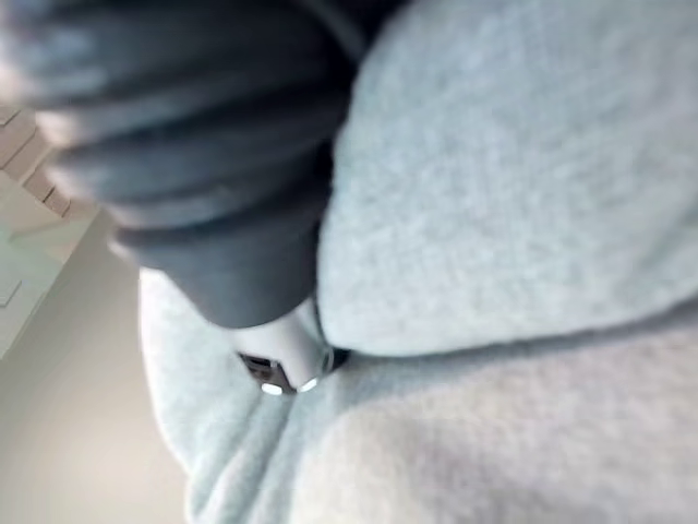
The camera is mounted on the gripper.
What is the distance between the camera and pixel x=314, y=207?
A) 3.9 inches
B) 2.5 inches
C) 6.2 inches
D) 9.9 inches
B) 2.5 inches
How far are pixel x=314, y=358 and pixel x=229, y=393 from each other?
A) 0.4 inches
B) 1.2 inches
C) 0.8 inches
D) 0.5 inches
B) 1.2 inches
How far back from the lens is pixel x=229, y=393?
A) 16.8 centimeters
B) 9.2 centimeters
B) 9.2 centimeters
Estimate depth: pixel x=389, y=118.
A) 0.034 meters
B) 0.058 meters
B) 0.058 meters
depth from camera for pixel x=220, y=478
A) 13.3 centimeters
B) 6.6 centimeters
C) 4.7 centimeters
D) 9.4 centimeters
D) 9.4 centimeters
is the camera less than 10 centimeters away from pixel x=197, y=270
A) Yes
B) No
A) Yes
